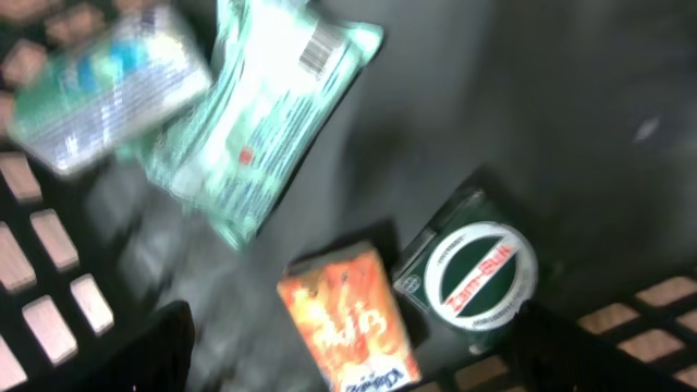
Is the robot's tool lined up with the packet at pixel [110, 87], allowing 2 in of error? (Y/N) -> N
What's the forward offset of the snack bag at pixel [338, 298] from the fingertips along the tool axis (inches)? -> around 2 in
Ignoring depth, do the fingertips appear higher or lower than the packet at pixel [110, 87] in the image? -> lower
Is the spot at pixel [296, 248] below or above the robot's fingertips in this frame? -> above
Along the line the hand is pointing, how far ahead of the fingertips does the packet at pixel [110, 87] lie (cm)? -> around 8 cm
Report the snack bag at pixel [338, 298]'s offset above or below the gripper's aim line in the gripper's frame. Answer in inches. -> down by 2 in
